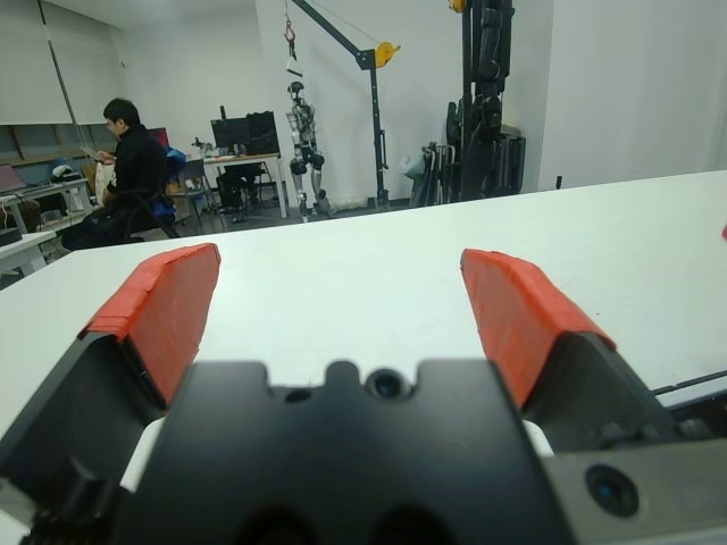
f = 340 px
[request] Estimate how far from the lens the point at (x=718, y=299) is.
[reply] 11.2 in.
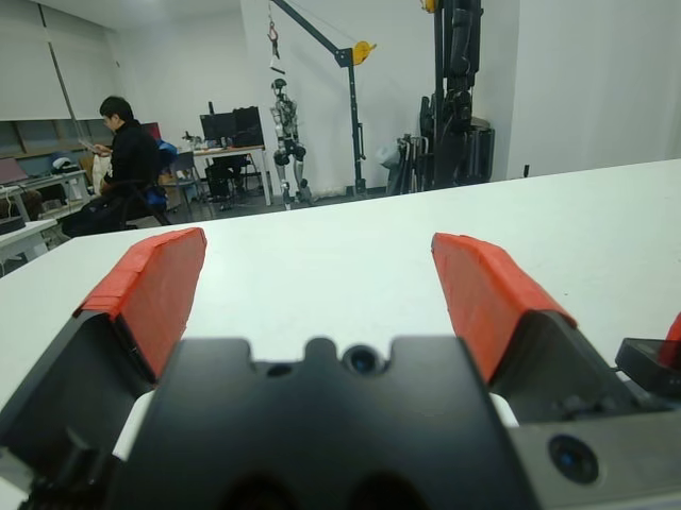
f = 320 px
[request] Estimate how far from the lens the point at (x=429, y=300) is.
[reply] 11.6 in.
